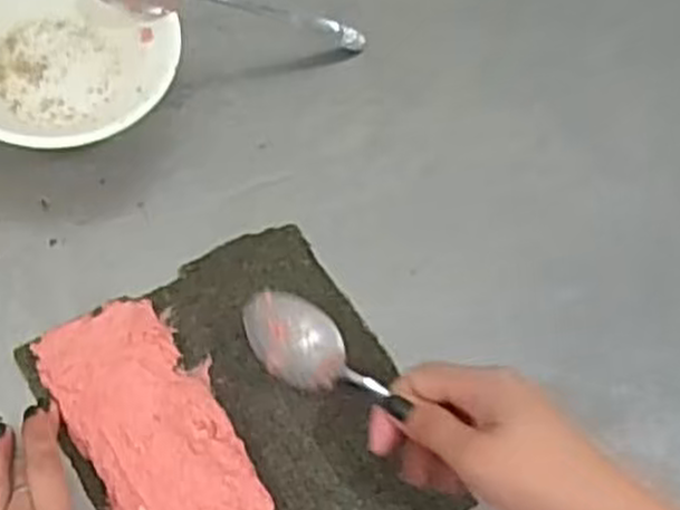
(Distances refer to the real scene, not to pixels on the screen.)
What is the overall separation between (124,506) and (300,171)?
0.748ft

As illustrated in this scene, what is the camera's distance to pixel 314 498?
0.460 meters

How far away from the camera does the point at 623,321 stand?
55.5cm

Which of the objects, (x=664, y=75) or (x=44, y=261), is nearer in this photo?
(x=44, y=261)

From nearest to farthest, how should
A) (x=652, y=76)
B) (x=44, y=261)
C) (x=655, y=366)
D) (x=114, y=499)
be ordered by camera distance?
(x=114, y=499) < (x=44, y=261) < (x=655, y=366) < (x=652, y=76)

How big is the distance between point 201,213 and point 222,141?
0.050 m

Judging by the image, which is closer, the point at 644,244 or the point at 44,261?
the point at 44,261

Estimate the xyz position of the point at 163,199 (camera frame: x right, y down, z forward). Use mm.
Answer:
(-106, -33, 519)

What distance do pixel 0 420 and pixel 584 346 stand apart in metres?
0.334

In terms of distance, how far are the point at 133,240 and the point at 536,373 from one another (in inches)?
9.57

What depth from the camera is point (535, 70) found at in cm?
61.1

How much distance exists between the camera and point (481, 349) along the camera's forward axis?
1.730ft

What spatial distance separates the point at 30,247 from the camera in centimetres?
48.5

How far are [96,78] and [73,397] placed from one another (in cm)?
20.0

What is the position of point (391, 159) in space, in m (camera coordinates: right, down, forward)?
(0.026, -0.056, 0.562)

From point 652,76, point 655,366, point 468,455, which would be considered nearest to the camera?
point 468,455

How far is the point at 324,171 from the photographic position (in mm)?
548

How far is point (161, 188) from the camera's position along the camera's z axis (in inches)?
20.56

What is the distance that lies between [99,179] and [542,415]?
0.923 feet

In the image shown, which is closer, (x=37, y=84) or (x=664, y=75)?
(x=37, y=84)

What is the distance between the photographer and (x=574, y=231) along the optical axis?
56.9 cm

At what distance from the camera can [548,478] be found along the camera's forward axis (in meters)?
0.374

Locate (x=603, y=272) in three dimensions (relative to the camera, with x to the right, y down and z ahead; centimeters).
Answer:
(14.8, 1.4, 56.3)
